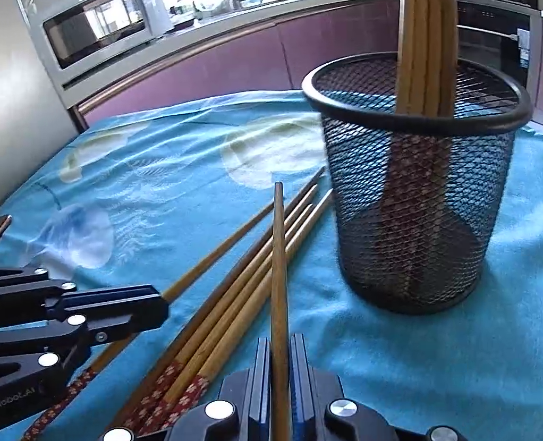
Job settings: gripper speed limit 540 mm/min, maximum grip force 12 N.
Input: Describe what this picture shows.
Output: A black robotic gripper holds a wooden stick over a table with a blue patterned cloth, with more sticks lying on the cloth and others standing in a black mesh holder.
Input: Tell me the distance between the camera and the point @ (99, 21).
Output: 0.724 metres from the camera.
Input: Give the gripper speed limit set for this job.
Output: 540 mm/min
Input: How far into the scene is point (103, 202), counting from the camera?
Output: That's 0.299 metres.
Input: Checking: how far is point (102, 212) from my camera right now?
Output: Approximately 0.285 metres.
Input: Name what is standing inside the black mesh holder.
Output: a bundle of wooden chopsticks
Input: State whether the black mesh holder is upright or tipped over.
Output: The black mesh holder is upright.
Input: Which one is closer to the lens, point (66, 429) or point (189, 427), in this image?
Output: That's point (189, 427).
